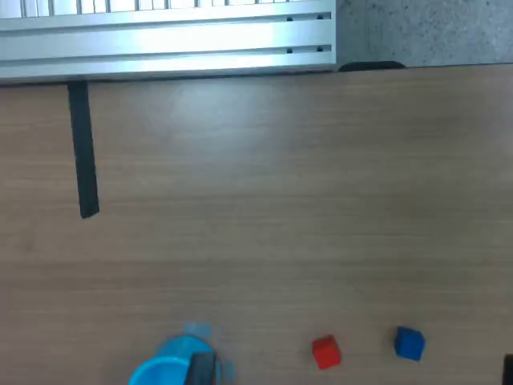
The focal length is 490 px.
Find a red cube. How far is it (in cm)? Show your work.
Pixel: (325, 351)
Edge pixels: (320, 338), (331, 366)
Apparent span = √((331 − 320)² + (366 − 338)²) = 30 px
Real span ≈ 3.3 cm
Distance = focal length × real span / apparent span = 490 × 3.3 / 30 = 53.9 cm
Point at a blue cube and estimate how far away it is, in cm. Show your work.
Pixel: (409, 342)
Edge pixels: (406, 359), (412, 328)
Apparent span = √((412 − 406)² + (359 − 328)²) = 32 px
Real span ≈ 3.5 cm
Distance = focal length × real span / apparent span = 490 × 3.5 / 32 = 53.6 cm
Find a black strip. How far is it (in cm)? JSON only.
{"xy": [82, 152], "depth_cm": 57.7}
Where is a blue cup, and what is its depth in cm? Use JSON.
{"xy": [163, 370], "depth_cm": 60.0}
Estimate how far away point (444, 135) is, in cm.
53.7
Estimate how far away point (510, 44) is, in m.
1.18
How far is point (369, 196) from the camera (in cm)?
55.5
